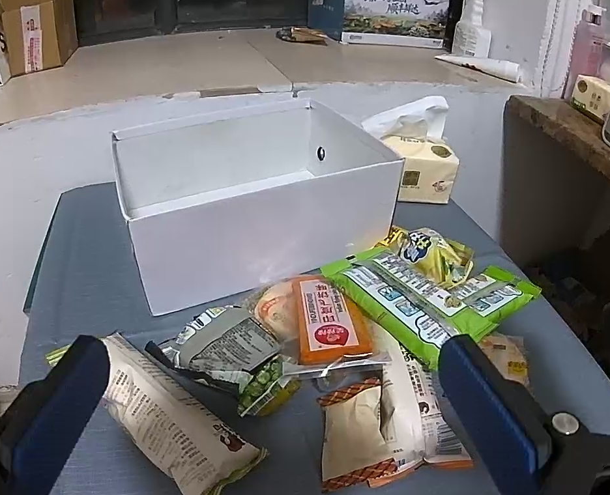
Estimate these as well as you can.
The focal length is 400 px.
the point at (348, 94) vs the point at (332, 60) farther: The point at (332, 60)
the point at (454, 388) vs the point at (407, 109) nearer camera: The point at (454, 388)
farthest of the point at (242, 222) and the point at (403, 135): The point at (403, 135)
depth of the point at (436, 55): 33.3 inches
